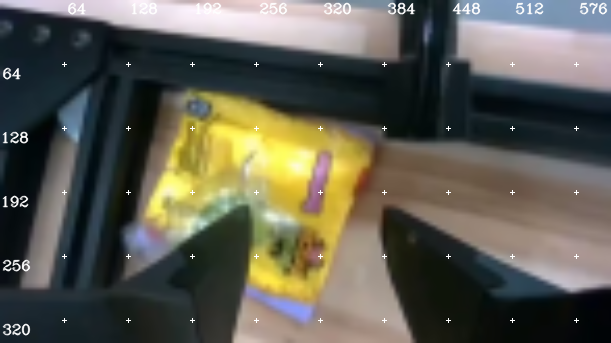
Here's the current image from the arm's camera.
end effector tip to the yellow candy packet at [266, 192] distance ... 1.1 inches
